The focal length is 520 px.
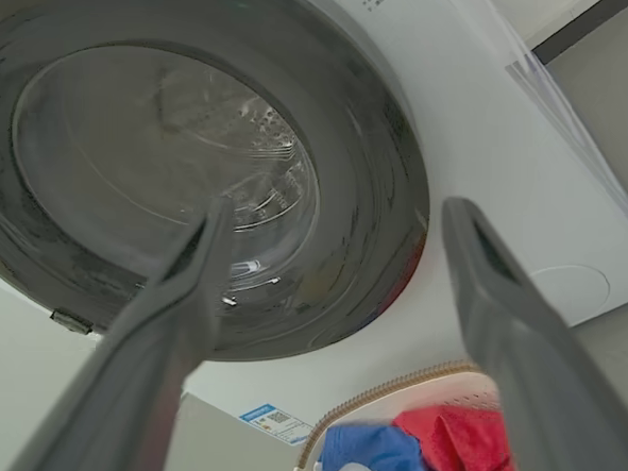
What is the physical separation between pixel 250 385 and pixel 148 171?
1.149ft

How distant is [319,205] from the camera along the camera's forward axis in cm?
49.8

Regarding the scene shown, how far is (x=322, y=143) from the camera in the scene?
43.2 cm

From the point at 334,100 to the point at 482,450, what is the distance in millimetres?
373

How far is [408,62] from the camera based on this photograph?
40.8cm

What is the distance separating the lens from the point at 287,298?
1.875ft

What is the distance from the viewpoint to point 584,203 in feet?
1.62

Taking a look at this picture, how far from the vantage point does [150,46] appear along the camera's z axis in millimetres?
394

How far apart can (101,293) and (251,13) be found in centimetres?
40.3

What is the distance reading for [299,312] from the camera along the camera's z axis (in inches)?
22.62

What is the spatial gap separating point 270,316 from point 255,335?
3.8 centimetres

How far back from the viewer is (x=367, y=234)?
0.48m

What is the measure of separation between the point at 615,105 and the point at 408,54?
577mm

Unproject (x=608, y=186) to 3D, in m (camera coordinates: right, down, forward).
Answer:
(0.280, -0.046, 0.488)

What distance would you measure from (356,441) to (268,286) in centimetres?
22.5

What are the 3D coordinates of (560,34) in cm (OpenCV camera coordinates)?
(47.3, -38.5, 95.9)

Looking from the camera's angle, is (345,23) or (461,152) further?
(461,152)

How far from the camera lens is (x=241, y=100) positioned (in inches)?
19.14

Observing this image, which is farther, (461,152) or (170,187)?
(170,187)

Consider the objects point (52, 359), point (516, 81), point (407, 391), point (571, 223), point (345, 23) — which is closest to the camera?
point (345, 23)

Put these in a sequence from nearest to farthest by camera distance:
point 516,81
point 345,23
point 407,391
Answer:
1. point 345,23
2. point 516,81
3. point 407,391

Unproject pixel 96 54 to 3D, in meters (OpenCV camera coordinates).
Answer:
(-0.191, -0.158, 0.450)

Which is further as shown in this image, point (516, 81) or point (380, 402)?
point (380, 402)
